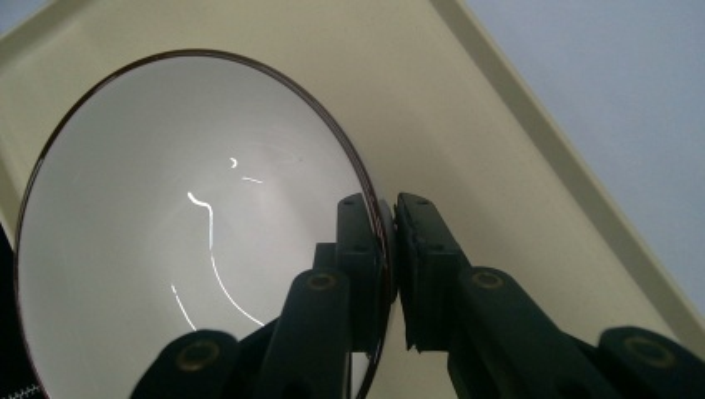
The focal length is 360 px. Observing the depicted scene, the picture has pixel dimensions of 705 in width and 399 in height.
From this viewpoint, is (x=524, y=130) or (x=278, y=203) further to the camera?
(x=524, y=130)

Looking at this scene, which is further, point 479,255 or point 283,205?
point 479,255

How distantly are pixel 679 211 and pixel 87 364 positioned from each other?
0.252 meters

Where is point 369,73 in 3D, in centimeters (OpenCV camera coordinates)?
(1.0, -6.6, 19.0)

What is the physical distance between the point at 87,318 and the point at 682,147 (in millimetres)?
263

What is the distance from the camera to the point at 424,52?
0.612 feet

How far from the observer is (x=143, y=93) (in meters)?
0.110

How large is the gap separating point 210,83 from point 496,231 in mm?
139

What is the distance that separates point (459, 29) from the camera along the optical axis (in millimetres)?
180

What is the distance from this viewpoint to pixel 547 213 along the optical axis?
0.170 meters

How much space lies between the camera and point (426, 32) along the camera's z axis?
0.614 ft

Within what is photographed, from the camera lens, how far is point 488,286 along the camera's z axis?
0.220ft

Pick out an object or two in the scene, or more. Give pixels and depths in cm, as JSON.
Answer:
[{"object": "bowl", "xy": [192, 231], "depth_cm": 16.0}]

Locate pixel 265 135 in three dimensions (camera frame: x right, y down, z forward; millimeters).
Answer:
(-30, -22, 124)

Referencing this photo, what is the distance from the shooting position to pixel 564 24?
7.12 inches

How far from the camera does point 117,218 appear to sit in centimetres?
14.2
